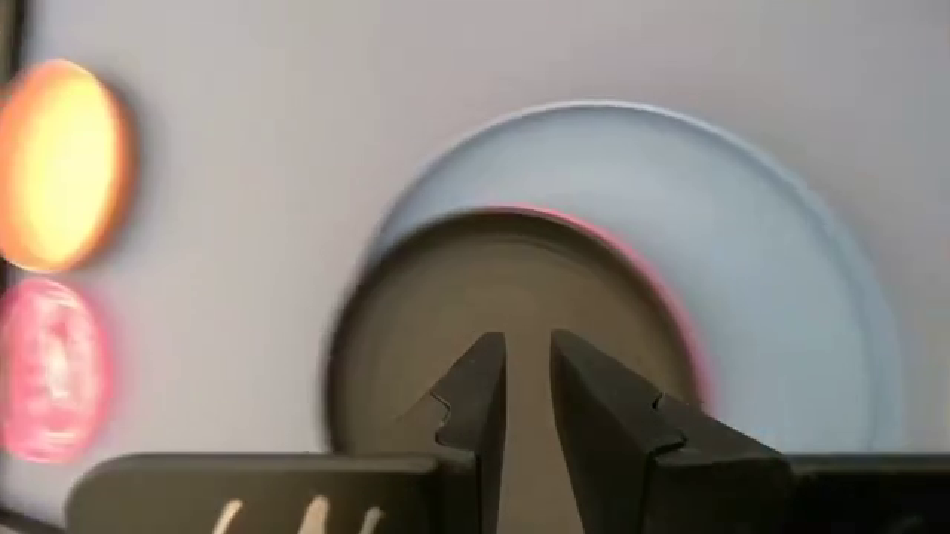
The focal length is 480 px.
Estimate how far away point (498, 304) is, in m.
0.25
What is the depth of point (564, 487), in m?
0.23
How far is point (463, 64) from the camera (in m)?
0.28
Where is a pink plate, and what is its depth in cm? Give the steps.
Position in the image: (54, 343)
Opposite edges: (54, 282), (57, 461)
Size in the image = sqrt((57 - 54)^2 + (461 - 282)^2) = 179 px
Physical size ≈ 16.1 cm
Distance from the camera = focal length * physical size / size in the image = 480 * 16.1 / 179 = 43.2 cm
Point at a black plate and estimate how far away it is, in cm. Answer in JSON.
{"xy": [509, 272], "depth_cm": 24.1}
